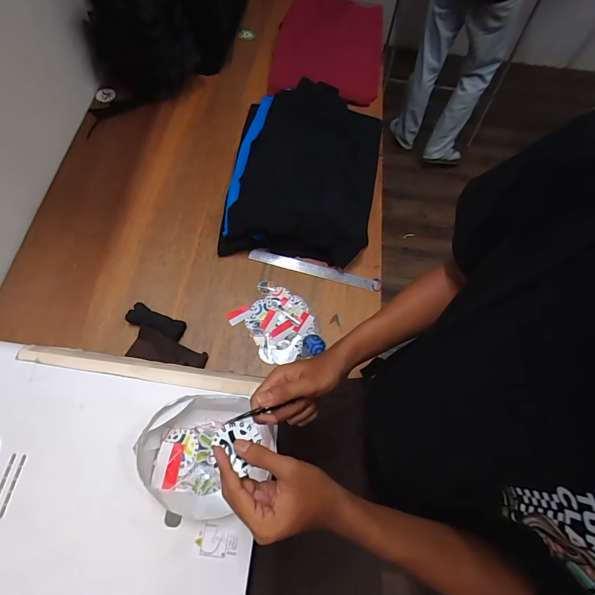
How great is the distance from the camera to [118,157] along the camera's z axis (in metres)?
0.92

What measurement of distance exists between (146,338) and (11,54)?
0.70m

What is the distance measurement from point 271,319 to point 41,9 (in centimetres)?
92.1

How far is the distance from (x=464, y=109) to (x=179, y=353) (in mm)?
1998

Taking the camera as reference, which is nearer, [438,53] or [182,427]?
[182,427]

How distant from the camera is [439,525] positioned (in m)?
0.38

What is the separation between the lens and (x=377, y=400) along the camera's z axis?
0.61 m

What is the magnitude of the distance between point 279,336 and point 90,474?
0.42 meters

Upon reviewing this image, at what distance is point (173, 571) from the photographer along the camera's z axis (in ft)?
1.55

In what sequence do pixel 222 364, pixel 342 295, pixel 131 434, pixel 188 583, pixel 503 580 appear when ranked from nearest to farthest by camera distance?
pixel 503 580 < pixel 188 583 < pixel 131 434 < pixel 222 364 < pixel 342 295

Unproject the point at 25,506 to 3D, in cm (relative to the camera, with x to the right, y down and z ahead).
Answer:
(-39.3, 30.2, 49.0)

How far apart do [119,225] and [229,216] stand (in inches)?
11.37

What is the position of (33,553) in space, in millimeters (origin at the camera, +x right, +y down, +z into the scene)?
(-366, 355, 470)

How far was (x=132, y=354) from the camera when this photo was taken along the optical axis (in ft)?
2.51

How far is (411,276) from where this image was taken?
70.79 inches

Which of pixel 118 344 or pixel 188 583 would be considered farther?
pixel 118 344

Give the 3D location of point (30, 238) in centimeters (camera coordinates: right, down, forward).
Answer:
(-61.5, -13.6, 77.9)

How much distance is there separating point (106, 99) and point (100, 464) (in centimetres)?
102.6

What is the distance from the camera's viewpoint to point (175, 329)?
0.76m

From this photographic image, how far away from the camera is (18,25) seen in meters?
0.77

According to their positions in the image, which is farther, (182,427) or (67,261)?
(67,261)

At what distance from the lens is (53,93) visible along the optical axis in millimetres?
875

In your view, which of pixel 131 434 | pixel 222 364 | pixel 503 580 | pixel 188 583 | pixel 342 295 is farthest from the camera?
pixel 342 295
